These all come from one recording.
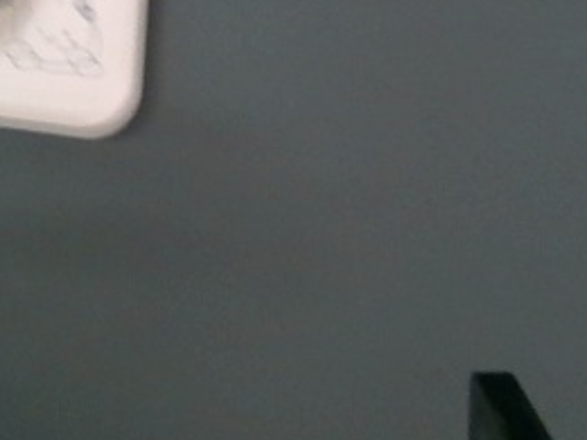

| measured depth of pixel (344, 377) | 0.568m. |
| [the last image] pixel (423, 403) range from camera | 0.566m. |
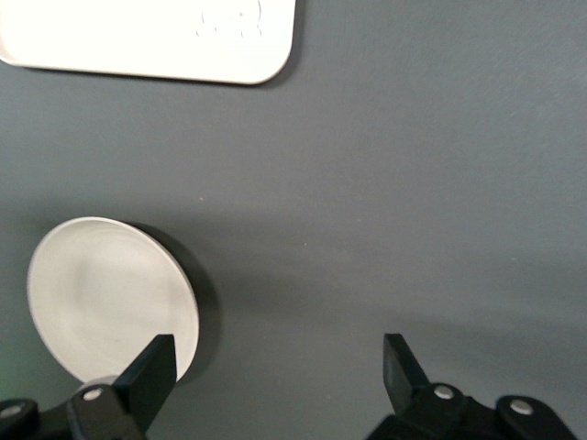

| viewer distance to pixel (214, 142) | 0.324m. |
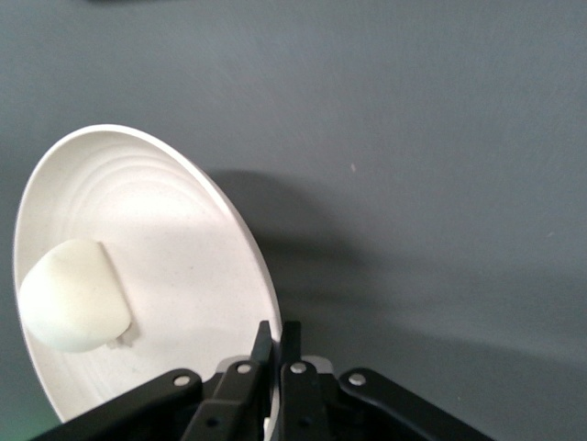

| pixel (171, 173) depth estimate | 0.183m. |
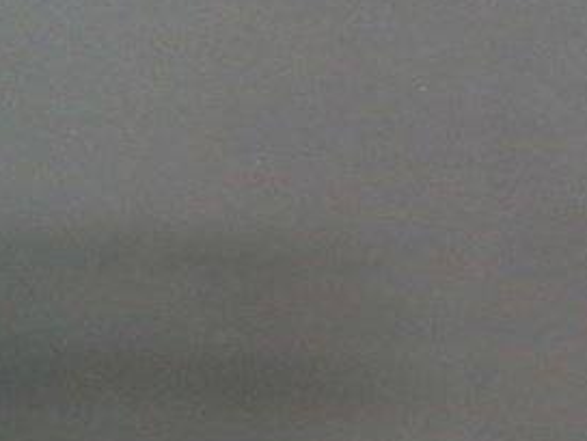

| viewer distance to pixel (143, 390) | 0.665m. |
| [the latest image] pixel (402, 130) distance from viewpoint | 0.570m. |
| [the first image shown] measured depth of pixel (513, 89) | 0.500m. |
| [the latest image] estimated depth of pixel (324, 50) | 0.568m. |
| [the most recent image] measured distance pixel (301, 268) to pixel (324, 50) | 0.154m. |
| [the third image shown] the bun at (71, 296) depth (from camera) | 0.204m. |
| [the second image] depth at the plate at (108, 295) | 0.382m. |
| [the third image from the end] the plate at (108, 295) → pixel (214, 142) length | 0.208m. |
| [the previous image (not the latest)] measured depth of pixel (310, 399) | 0.095m. |
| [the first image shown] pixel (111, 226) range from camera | 0.561m. |
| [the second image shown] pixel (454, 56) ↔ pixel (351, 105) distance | 0.084m. |
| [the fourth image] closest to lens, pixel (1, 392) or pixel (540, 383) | Pixel (540, 383). |
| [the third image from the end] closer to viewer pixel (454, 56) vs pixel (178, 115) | Pixel (454, 56). |
